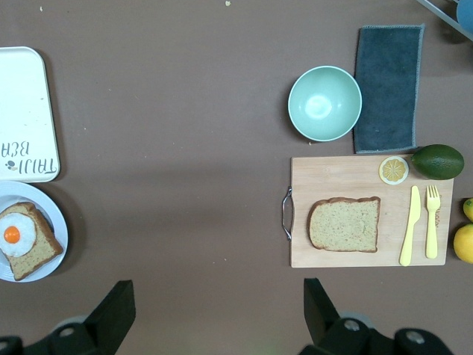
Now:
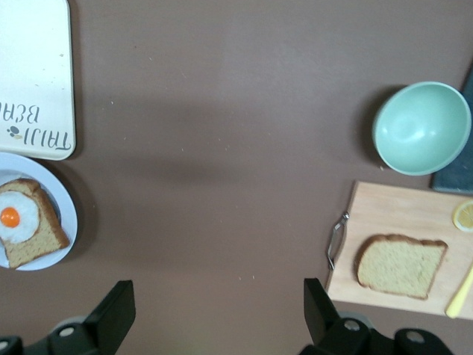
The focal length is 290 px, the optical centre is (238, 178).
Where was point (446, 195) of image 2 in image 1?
[368, 156]
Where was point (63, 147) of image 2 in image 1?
[51, 171]
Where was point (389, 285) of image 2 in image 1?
[341, 243]
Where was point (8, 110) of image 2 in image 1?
[5, 149]
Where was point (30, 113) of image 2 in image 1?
[22, 147]
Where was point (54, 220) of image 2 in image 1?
[48, 232]
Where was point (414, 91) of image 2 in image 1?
[313, 76]
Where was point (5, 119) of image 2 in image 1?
[3, 155]
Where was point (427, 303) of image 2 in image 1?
[381, 256]
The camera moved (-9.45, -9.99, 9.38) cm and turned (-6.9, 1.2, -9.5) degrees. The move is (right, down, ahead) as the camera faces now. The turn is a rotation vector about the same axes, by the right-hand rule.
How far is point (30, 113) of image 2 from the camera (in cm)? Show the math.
Match in image 1: (22, 147)
Lens distortion: small
Corrected for the turn = (22, 147) rotated by (6.9, -1.2, 9.5) degrees = (18, 73)
Disparity in y = 73 - 113 = -40 px
Pixels from centre = 73 - 178 = -105 px
Depth = (focal length · move down - pixels from centre · move ahead) / disparity = (290 · (-9.99) - (-105) · 9.38) / (-40) = (-2897.1 - (-984.9)) / (-40) = -1912.2 / (-40) = 47.8 cm
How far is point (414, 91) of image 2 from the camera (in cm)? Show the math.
Match in image 1: (313, 76)
Lens distortion: small
Corrected for the turn = (313, 76) rotated by (6.9, -1.2, 9.5) degrees = (329, 50)
Disparity in x = 329 - 414 = -85 px
Pixels from centre = 329 - 238 = 91 px
Depth = (focal length · move right - pixels from centre · move ahead) / disparity = (290 · (-9.45) - 91 · 9.38) / (-85) = (-2740.5 - 853.58) / (-85) = -3594.08 / (-85) = 42.3 cm
